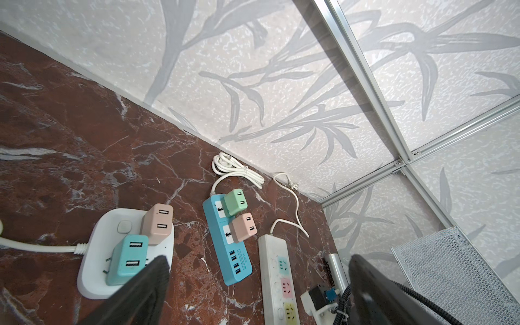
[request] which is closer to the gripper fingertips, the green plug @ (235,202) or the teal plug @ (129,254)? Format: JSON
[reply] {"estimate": "teal plug"}
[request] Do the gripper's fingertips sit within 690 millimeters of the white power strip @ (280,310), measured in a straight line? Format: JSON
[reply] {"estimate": true}
